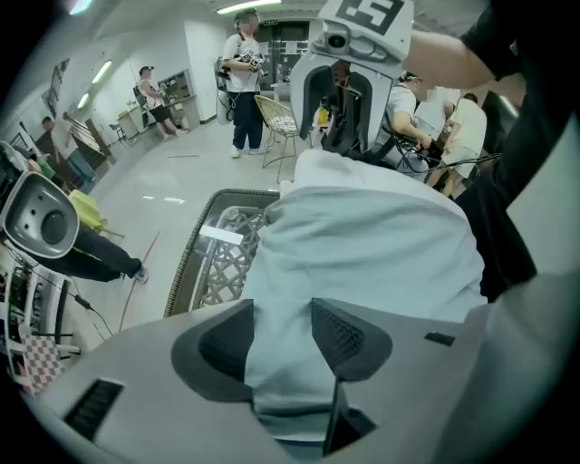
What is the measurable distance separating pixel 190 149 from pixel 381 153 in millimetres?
2502

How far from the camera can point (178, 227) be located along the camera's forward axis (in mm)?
1036

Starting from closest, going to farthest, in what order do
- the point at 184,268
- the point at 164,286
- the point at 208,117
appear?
the point at 184,268
the point at 164,286
the point at 208,117

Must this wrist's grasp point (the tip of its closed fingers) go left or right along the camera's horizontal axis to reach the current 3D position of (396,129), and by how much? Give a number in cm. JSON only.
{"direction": "right", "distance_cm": 61.6}

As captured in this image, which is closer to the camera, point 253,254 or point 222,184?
point 253,254

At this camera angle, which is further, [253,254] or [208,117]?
[208,117]

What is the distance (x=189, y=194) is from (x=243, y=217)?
1.356 meters

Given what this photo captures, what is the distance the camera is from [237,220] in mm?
292

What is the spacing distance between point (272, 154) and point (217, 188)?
2.629ft

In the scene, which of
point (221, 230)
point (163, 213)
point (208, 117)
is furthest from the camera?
point (208, 117)

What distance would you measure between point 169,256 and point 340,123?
160.9cm

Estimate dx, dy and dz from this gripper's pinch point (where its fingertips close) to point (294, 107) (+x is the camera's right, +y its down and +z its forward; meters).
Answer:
(0.002, -0.203, 0.020)

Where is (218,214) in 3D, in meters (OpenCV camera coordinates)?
(-0.159, -0.042, 0.300)

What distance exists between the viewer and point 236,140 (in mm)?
1444

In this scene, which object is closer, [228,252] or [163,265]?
[228,252]

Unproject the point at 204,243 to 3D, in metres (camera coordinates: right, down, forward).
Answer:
(-0.174, 0.023, 0.264)

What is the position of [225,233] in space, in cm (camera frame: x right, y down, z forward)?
(-13.2, 0.2, 27.9)

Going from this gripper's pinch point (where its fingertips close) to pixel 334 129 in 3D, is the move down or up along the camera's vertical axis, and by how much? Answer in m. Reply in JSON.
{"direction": "up", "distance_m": 0.777}

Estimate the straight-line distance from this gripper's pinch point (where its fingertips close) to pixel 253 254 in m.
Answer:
0.167

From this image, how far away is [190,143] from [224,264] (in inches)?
106.43

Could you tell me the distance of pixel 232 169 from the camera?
4.689 ft

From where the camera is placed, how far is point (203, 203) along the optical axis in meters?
1.173

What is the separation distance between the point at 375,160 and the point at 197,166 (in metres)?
1.916

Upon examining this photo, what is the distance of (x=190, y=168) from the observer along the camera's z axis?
1457mm

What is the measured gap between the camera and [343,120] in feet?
2.276

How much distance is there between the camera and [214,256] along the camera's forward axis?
0.253 metres

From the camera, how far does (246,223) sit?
0.291 meters
